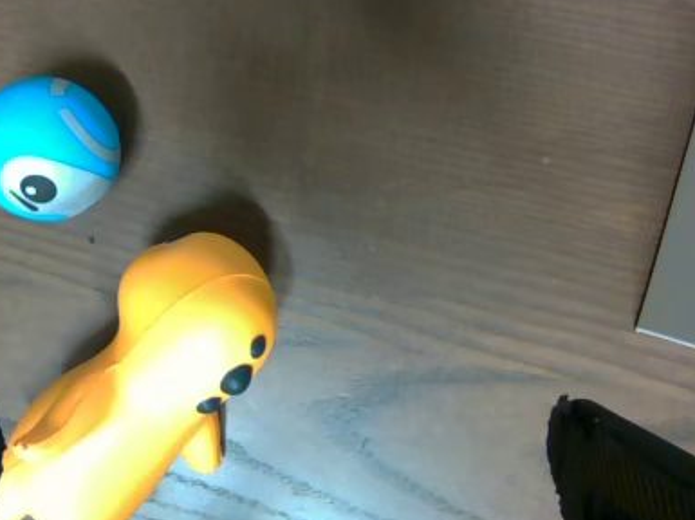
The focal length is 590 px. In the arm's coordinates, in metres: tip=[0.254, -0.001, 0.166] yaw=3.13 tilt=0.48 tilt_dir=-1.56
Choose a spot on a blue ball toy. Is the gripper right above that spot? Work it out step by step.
Blue ball toy: at (44, 134)
Going straight down, the gripper lands at: (268, 322)
Offset right in the picture: about -0.084 m
Offset up in the picture: about 0.069 m
Picture right, in the arm's axes = (cos(yaw), sin(yaw)) = (cos(3.13), sin(3.13)) = (-1.000, 0.012)
Picture up, in the arm's axes = (-sin(yaw), cos(yaw)) = (-0.012, -1.000)
Move = offset right * picture right + offset up * picture up = -0.084 * (-1.000, 0.012) + 0.069 * (-0.012, -1.000) = (0.083, -0.070) m
Target = tip + move = (0.254, -0.001) + (0.083, -0.070) = (0.337, -0.071) m
Distance to move = sqrt(0.083^2 + (-0.070)^2) = 0.109 m
Lined up (within 0.02 m)? 0.109 >= 0.02, so no
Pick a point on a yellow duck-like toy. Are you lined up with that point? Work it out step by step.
Yellow duck-like toy: at (125, 414)
Going straight down, the gripper lands at: (268, 322)
Offset right in the picture: about -0.051 m
Offset up in the picture: about -0.033 m
Picture right, in the arm's axes = (cos(yaw), sin(yaw)) = (cos(3.13), sin(3.13)) = (-1.000, 0.012)
Picture up, in the arm's axes = (-sin(yaw), cos(yaw)) = (-0.012, -1.000)
Move = offset right * picture right + offset up * picture up = -0.051 * (-1.000, 0.012) + (-0.033) * (-0.012, -1.000) = (0.051, 0.032) m
Target = tip + move = (0.254, -0.001) + (0.051, 0.032) = (0.305, 0.031) m
Distance to move = sqrt(0.051^2 + 0.032^2) = 0.060 m
Lined up (within 0.02 m)? 0.060 >= 0.02, so no
